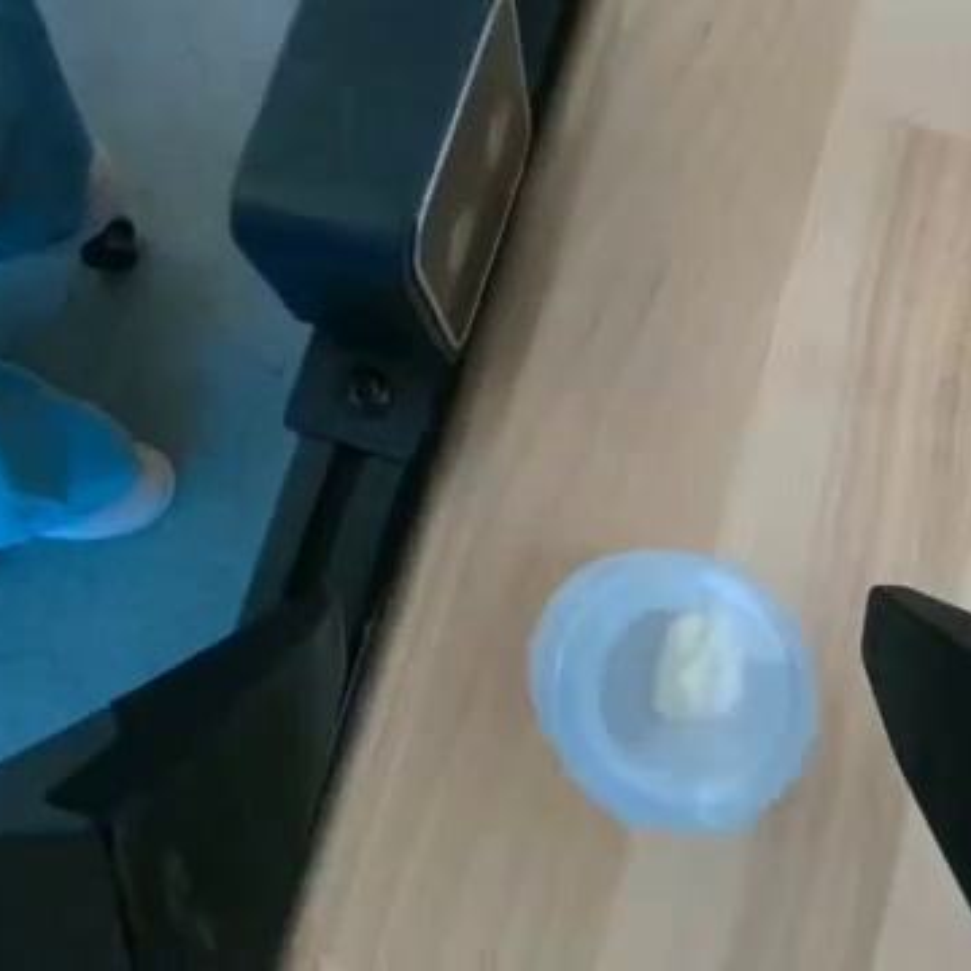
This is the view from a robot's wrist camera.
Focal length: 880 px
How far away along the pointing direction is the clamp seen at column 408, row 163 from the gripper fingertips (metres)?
~0.021 m

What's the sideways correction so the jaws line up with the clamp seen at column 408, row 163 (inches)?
left: 1.1 in

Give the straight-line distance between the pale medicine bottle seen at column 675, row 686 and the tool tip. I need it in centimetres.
~1.3 cm

